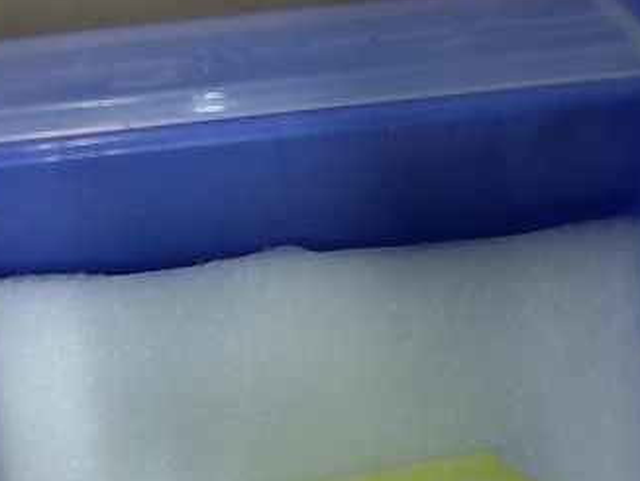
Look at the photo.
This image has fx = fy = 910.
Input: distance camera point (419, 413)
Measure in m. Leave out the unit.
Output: 0.210
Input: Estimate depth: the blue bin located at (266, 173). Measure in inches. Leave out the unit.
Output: 7.4
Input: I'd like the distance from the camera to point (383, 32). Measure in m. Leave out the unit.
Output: 0.196
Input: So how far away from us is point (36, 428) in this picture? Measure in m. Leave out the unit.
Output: 0.207
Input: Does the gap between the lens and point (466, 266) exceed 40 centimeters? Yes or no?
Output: no
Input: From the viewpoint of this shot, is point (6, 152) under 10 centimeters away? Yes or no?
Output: no
